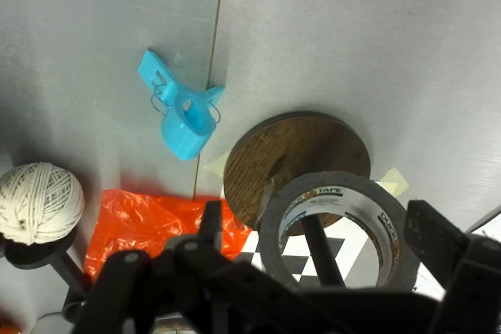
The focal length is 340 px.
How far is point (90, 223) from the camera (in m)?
0.409
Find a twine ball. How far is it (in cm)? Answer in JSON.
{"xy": [35, 204], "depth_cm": 30.2}
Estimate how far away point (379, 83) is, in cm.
34.2
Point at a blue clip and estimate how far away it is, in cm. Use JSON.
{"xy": [188, 124], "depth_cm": 22.8}
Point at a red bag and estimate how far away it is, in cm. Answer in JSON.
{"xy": [141, 219], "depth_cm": 37.8}
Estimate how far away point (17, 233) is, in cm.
31.4
